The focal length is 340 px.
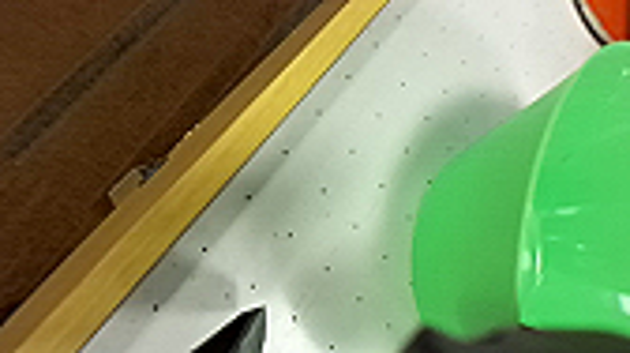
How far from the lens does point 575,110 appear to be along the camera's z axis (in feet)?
0.59

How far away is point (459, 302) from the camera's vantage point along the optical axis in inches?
5.11

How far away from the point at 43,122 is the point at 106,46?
214mm

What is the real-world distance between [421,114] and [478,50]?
0.07 meters

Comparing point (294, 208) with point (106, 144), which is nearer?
point (294, 208)

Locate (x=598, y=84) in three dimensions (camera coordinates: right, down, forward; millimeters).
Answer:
(136, -44, 163)

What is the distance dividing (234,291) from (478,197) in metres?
0.10

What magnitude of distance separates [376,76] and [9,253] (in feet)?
2.82

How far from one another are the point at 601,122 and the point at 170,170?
228 mm

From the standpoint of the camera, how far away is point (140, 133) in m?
0.81

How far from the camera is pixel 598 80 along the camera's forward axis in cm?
15.9

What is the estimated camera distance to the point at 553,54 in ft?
0.87

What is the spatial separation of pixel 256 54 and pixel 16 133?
1.906 ft

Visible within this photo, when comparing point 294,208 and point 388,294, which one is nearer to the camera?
point 294,208

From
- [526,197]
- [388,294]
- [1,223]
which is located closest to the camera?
[526,197]

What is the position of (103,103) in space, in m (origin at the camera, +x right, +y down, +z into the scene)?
(-0.479, -0.167, 0.770)

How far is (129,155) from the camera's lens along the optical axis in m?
0.79

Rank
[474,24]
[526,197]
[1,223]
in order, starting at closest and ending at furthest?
[526,197], [474,24], [1,223]

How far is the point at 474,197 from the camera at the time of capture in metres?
0.13

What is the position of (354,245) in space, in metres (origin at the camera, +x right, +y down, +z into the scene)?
(0.019, 0.033, 0.164)

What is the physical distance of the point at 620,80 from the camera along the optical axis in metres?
0.16

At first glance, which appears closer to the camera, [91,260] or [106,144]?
[91,260]

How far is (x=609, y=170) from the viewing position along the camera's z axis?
0.21m
